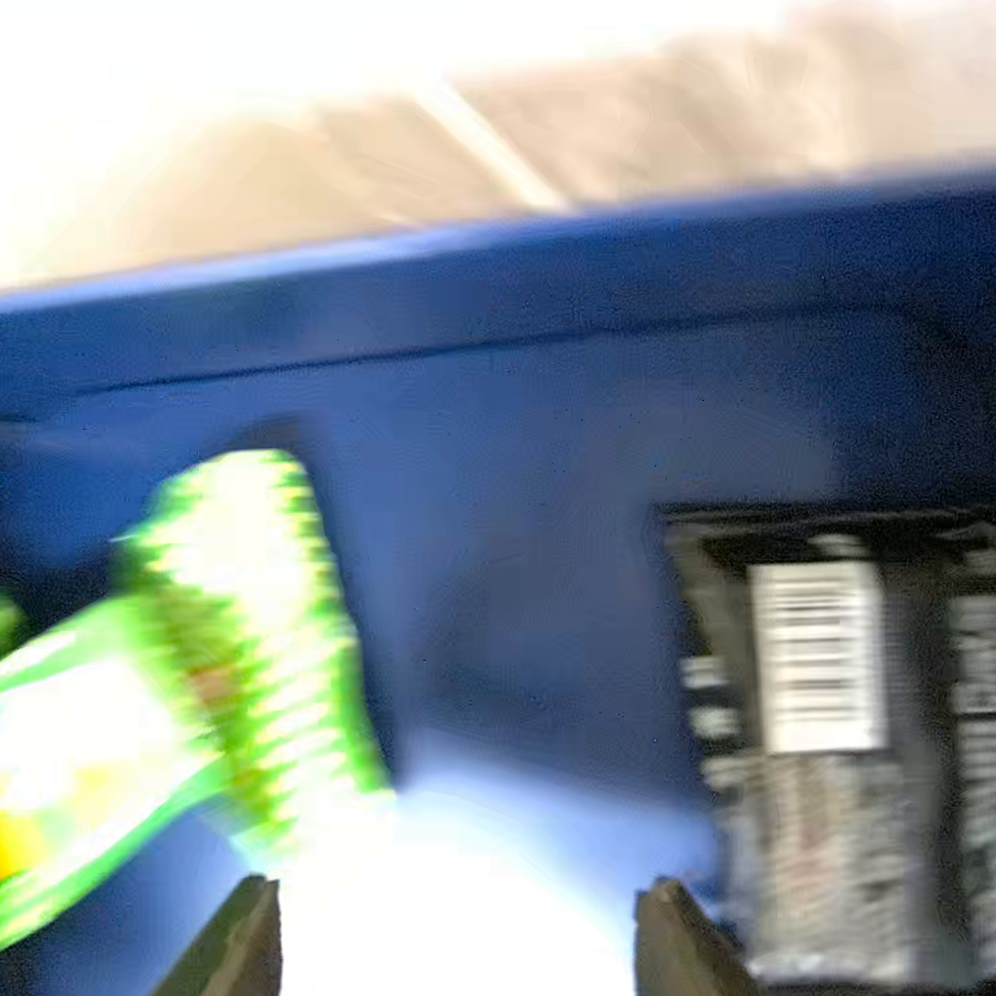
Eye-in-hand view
**Which way, right or left in the camera view, would the black packet at 854,616 need to slide to close the horizontal gap with the green packet at 177,698?
A. right
B. left**
B.

**In a horizontally mirrored copy of this shot, the green packet at 177,698 sits on which side of the black packet at 854,616, right or left?
A. right
B. left**
A.

